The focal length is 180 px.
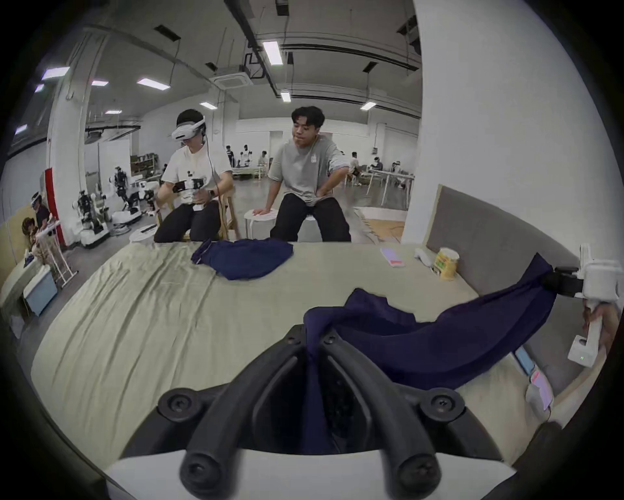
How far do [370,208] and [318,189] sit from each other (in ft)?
7.831

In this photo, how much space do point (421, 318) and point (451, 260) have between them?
35.1cm

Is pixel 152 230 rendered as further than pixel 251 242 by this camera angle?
Yes

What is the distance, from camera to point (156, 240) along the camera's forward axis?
87.7 cm

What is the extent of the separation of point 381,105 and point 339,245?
26.658 ft

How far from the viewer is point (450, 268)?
677mm

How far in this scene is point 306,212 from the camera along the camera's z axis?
1330 mm

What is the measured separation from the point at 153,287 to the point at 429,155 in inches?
67.41

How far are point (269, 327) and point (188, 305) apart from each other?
0.286 meters

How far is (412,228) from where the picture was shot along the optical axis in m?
1.307

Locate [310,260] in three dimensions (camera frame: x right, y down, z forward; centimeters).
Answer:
(-0.8, 4.1, 78.9)

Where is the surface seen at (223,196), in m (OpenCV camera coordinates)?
(-0.561, -0.341, 1.050)

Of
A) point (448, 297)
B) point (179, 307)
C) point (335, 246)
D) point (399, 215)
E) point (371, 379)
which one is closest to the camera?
point (371, 379)

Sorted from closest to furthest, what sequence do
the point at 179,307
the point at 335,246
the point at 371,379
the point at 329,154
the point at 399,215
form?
the point at 371,379, the point at 179,307, the point at 335,246, the point at 329,154, the point at 399,215

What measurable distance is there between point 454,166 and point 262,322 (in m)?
1.220

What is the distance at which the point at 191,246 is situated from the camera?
83.0 centimetres

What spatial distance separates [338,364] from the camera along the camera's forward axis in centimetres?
7.3

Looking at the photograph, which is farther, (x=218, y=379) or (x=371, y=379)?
(x=218, y=379)

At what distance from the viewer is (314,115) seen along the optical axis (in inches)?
38.00

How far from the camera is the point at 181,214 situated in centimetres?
100.8

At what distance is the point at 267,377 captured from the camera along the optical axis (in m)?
0.064

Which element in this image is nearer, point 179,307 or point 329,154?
point 179,307

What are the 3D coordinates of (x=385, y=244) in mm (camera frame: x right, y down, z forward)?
(409, -35, 982)
